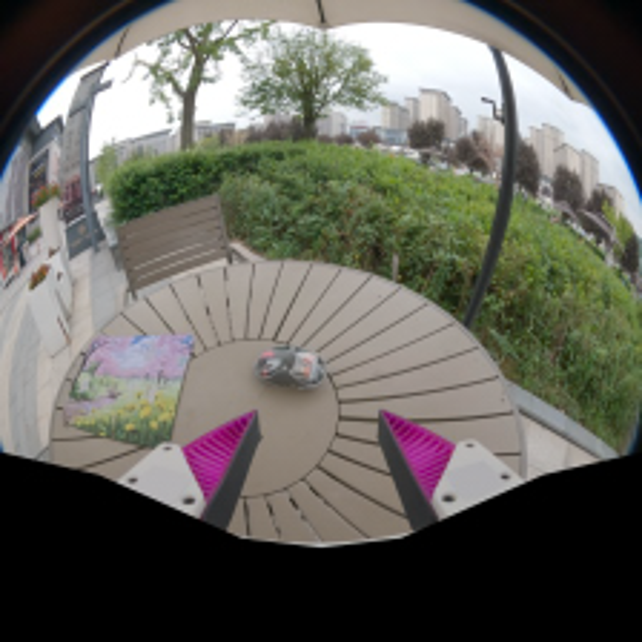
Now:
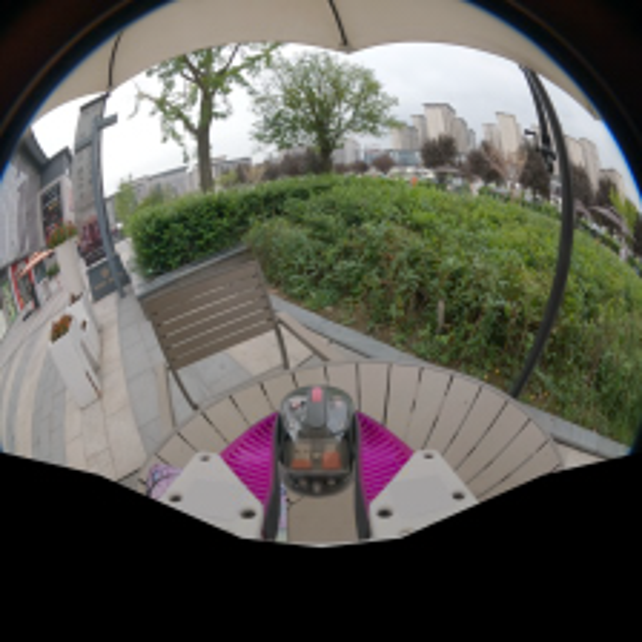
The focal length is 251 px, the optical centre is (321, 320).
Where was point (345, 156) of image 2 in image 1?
[330, 128]
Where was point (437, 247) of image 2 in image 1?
[397, 208]
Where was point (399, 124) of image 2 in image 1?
[388, 102]
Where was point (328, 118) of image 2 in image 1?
[315, 89]
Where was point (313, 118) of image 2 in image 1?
[301, 88]
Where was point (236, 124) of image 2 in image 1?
[223, 89]
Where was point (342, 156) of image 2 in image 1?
[327, 128]
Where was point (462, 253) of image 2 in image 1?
[421, 213]
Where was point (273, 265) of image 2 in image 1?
[240, 217]
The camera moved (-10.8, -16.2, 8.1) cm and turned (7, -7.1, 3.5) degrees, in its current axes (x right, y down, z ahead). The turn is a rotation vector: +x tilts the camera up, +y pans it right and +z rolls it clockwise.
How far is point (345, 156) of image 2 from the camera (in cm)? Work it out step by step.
Same point in image 1: (330, 128)
Lens distortion: too large to triangulate
Depth: about 573.7 cm
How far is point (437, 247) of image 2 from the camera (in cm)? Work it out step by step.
Same point in image 1: (397, 208)
Lens distortion: too large to triangulate
Depth: about 172.8 cm
